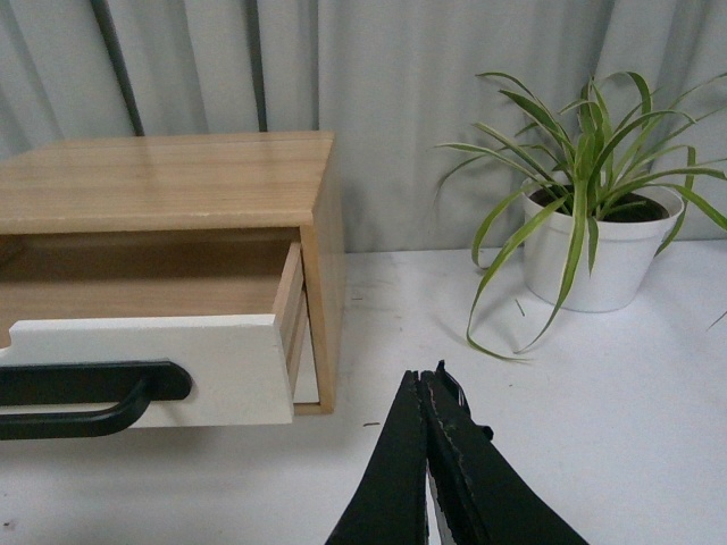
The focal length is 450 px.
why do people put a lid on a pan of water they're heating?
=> so it boils faster
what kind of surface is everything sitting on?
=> a white tabletop
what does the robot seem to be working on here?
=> opening or closing a drawer
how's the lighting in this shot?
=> it's soft and fairly even, though a little dim.
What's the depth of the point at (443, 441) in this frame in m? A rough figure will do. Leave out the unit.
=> 0.08
